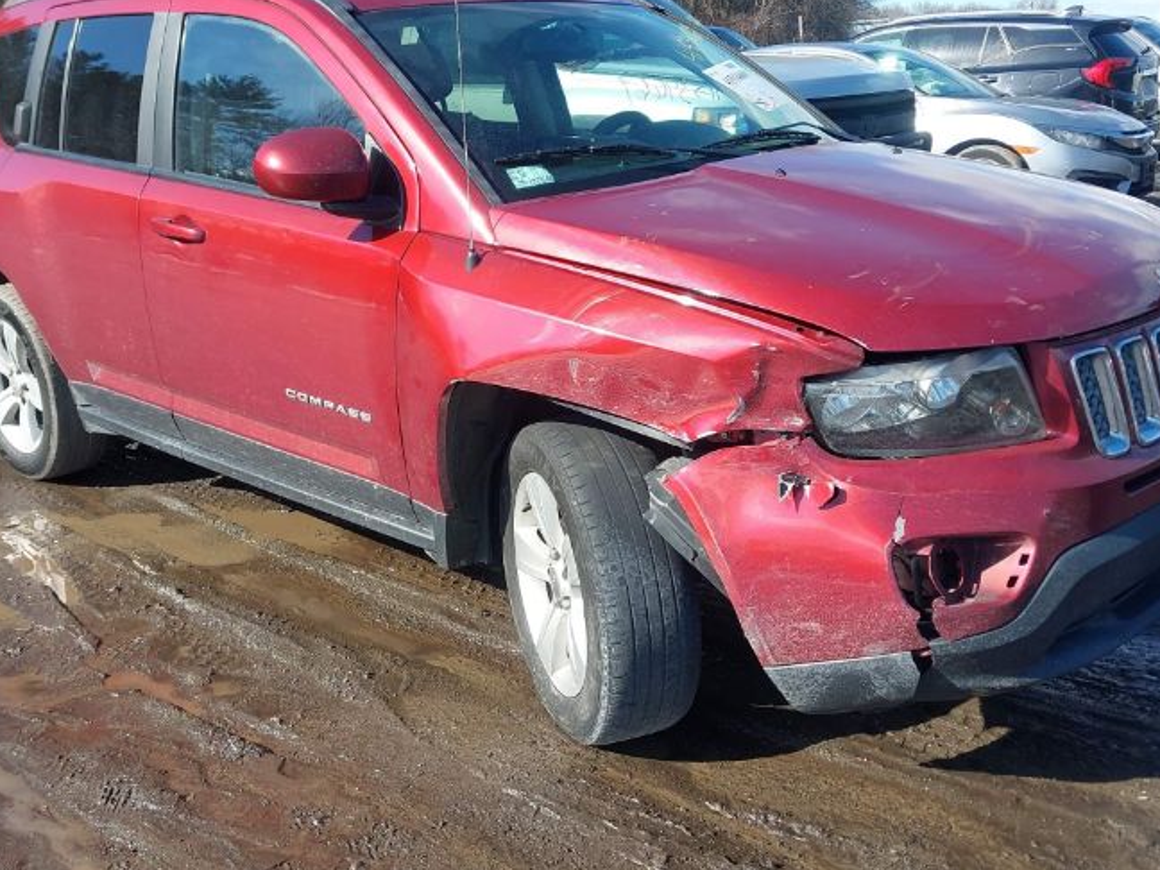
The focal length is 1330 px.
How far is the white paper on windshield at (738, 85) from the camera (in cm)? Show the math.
Endpoints: (713, 64), (779, 105)
Physical size ≈ 25.8 cm
Size in pixels = sqrt((779 - 713)^2 + (105 - 64)^2) = 78 px
Depth = focal length * physical size / size in pixels = 1330 * 25.8 / 78 = 439.9 cm
